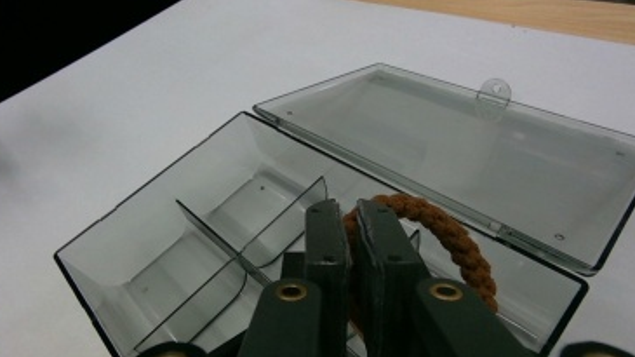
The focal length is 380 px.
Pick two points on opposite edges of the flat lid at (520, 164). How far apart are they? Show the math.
True size ≈ 20.5 cm
Edge pixels: (331, 80), (628, 213)
Size in the image = √((628 - 331)² + (213 - 80)²) = 325 px
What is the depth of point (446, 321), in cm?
6.1
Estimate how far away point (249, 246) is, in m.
0.19
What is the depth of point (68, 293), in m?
0.22
